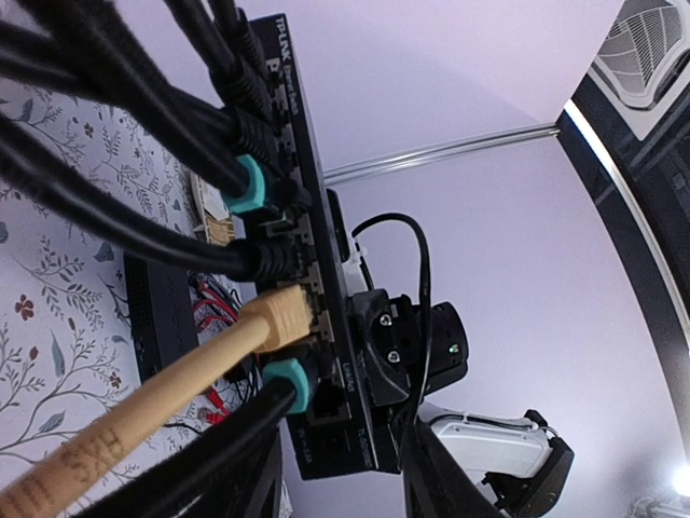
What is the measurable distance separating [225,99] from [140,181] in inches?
15.11

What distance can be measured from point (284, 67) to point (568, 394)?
0.86 meters

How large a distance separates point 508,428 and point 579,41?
2.635 ft

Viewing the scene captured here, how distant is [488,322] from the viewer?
75.7cm

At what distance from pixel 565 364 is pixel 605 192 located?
1946 millimetres

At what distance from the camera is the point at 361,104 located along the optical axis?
2.296ft

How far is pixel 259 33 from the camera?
4.38 inches

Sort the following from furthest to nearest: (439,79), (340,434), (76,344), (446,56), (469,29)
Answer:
(439,79)
(446,56)
(469,29)
(76,344)
(340,434)

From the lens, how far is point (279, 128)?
10.7 centimetres

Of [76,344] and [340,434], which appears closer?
[340,434]

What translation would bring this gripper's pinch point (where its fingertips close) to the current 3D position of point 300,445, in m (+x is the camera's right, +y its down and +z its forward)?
(-0.013, 0.008, 0.011)

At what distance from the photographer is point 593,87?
6.015 ft

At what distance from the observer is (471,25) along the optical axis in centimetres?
55.4

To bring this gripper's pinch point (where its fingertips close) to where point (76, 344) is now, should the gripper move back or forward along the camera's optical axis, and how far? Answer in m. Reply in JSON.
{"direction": "forward", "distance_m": 0.121}

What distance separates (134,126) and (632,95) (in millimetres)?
2334

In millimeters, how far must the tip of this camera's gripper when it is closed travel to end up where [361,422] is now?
13

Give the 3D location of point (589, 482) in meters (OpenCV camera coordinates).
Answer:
(0.558, 0.515, 0.588)

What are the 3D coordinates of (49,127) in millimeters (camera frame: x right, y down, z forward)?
(-243, -105, 225)

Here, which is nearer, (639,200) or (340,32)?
(340,32)

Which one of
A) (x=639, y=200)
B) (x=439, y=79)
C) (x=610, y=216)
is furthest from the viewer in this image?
(x=610, y=216)

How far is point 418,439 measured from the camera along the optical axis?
3.20 inches

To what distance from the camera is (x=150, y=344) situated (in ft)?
0.97

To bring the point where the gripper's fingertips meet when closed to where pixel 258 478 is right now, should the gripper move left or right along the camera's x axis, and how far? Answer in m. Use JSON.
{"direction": "left", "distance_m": 0.019}

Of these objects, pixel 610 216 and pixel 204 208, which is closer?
pixel 204 208

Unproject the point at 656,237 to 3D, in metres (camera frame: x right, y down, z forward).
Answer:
(1.806, -0.094, 1.581)

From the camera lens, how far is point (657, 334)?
67.69 inches

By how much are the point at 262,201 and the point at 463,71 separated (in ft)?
2.43
